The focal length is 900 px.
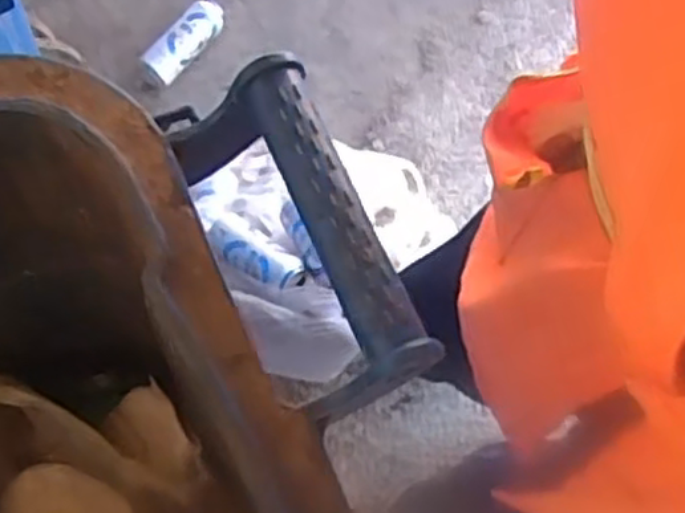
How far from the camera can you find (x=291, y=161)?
1.258 feet

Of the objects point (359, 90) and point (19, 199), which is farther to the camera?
point (359, 90)

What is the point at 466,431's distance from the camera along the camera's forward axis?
1.284 meters

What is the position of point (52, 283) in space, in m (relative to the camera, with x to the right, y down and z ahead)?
(-0.197, 0.018, 0.596)

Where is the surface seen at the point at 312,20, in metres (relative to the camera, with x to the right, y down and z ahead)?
(-0.051, -0.406, 1.535)

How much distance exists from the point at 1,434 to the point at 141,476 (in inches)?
4.96

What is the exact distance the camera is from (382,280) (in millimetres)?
366

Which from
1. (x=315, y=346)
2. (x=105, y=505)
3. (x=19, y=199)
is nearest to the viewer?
(x=19, y=199)

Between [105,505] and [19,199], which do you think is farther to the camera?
[105,505]

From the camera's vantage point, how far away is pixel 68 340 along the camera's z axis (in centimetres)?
68.0

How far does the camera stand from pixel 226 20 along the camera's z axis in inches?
59.64

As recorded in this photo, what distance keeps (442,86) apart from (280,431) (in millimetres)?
1199

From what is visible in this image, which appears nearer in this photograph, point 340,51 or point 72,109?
point 72,109

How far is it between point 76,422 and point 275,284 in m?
0.583

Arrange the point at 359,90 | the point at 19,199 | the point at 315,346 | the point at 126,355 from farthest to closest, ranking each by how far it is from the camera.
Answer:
1. the point at 359,90
2. the point at 315,346
3. the point at 126,355
4. the point at 19,199

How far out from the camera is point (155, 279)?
0.382m

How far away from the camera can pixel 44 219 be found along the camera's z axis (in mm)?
519

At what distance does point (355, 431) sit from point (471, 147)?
1.624ft

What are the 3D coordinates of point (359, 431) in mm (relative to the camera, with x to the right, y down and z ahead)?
(23, 249, 1283)

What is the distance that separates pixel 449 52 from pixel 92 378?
3.253 ft

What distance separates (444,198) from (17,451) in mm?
872

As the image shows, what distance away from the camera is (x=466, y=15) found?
1.553 m

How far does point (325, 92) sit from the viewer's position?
58.71 inches
